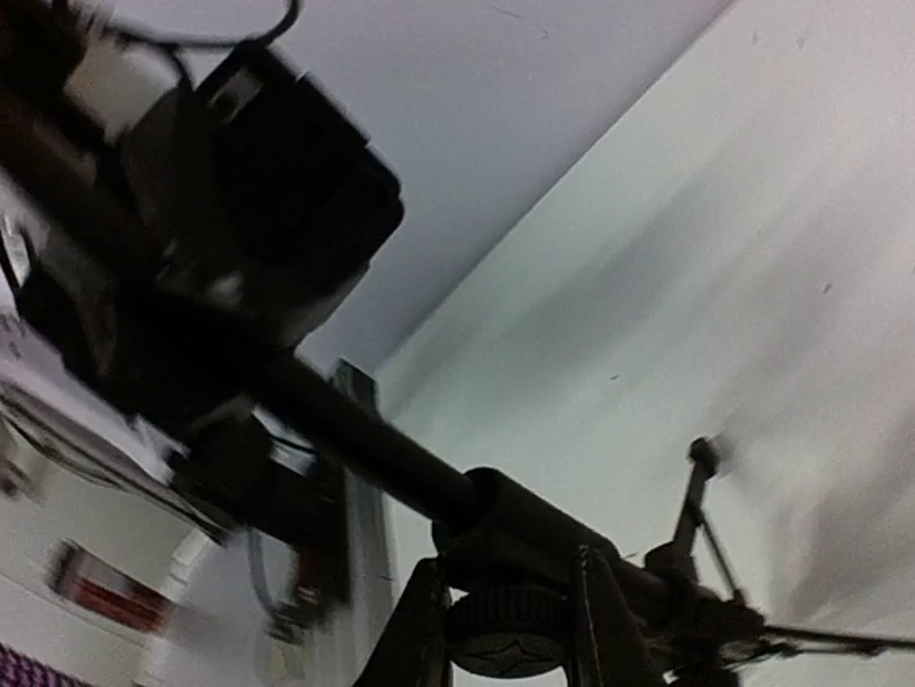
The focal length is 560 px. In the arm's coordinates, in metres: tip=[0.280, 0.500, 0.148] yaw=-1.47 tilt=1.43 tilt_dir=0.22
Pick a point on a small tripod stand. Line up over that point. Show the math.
Small tripod stand: pixel (542, 612)
Going straight down, the gripper lands at: (506, 582)
Gap right in the picture ~ 0.007 m
Gap up in the picture ~ -0.008 m
Picture right, in the arm's axes = (cos(yaw), sin(yaw)) = (cos(-1.47), sin(-1.47)) = (0.101, -0.995)
Picture up, in the arm's axes = (-sin(yaw), cos(yaw)) = (0.995, 0.101)
Move = gap right * picture right + gap up * picture up = 0.007 * (0.101, -0.995) + (-0.008) * (0.995, 0.101) = (-0.007, -0.008) m
Goal = tip + move = (0.280, 0.500) + (-0.007, -0.008) = (0.273, 0.492) m
Length of the move = sqrt((-0.007)**2 + (-0.008)**2) = 0.011 m
Lined up before moving (within 0.02 m)? 0.011 < 0.02, so yes
